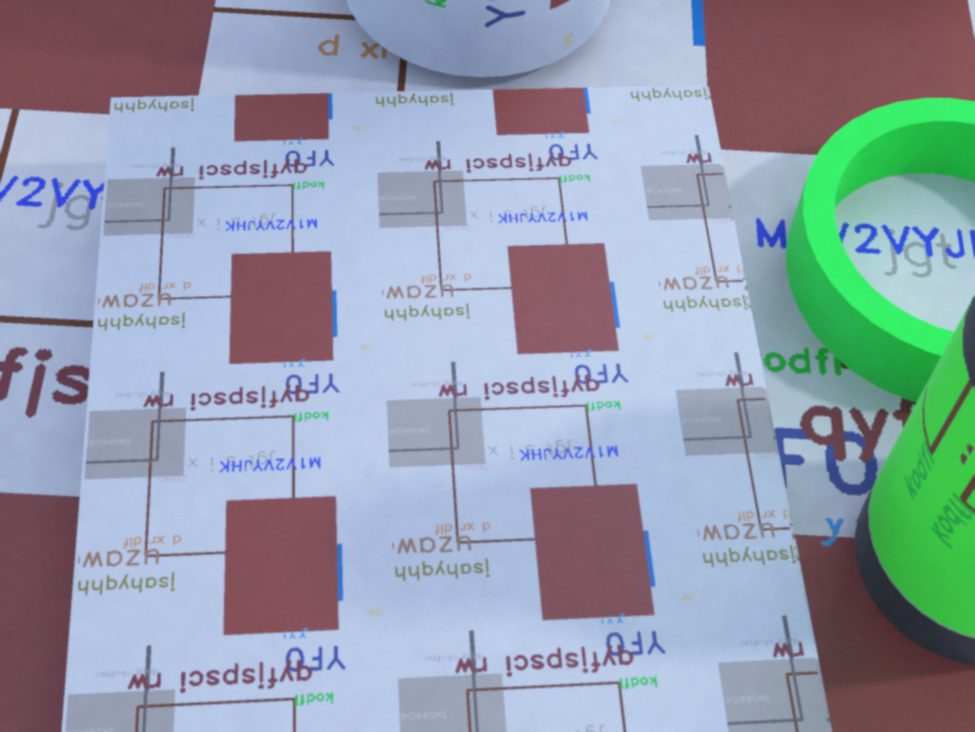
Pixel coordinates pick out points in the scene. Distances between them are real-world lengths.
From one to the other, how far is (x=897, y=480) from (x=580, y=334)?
0.087 metres

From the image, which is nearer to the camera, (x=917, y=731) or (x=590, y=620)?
(x=590, y=620)

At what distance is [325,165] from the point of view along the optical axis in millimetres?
431

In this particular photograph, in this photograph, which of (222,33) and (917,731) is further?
(222,33)

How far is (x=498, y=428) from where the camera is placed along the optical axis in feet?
1.274

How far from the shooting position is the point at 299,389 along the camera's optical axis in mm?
392

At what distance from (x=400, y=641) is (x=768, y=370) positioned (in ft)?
0.469

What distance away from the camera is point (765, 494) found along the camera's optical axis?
1.253 ft

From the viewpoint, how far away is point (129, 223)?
41.7cm

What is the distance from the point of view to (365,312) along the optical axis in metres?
0.405

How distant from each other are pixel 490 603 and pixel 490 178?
0.126 meters

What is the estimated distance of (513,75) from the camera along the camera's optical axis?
1.626 ft

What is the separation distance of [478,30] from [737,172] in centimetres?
8.9

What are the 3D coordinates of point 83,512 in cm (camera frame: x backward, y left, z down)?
(-37.1, 9.5, 3.5)

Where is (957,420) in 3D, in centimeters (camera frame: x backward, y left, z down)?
(-33.7, -10.1, 1.2)

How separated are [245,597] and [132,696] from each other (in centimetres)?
3.3

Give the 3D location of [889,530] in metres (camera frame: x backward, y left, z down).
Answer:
(-0.383, -0.098, 0.040)

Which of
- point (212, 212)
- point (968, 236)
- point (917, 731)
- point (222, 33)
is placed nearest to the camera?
point (917, 731)

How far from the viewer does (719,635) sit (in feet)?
1.186

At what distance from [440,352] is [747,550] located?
92 millimetres

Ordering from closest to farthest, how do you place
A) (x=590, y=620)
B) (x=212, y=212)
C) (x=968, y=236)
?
1. (x=590, y=620)
2. (x=212, y=212)
3. (x=968, y=236)

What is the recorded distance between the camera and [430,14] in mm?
468
